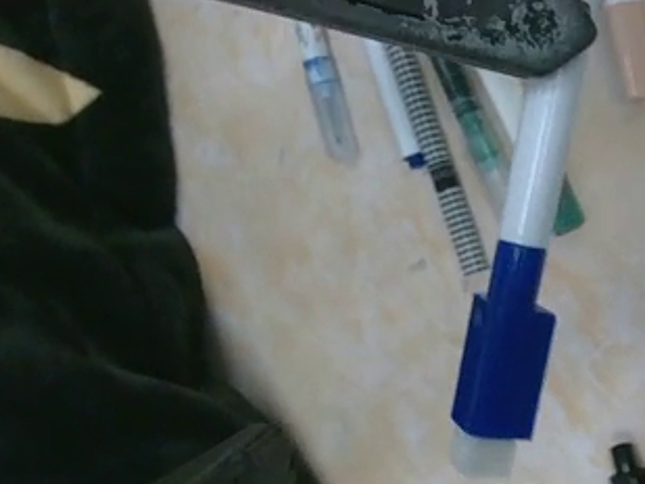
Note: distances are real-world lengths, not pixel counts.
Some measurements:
Can you estimate how far the point at (443, 395) is from the point at (493, 178)?
99 millimetres
Can you estimate how far the point at (454, 53) is from the point at (151, 117)?
363 millimetres
Can you estimate how far the point at (9, 3) is from the point at (82, 199)?
92 millimetres
What is the depth value of the point at (443, 395)?
381 millimetres
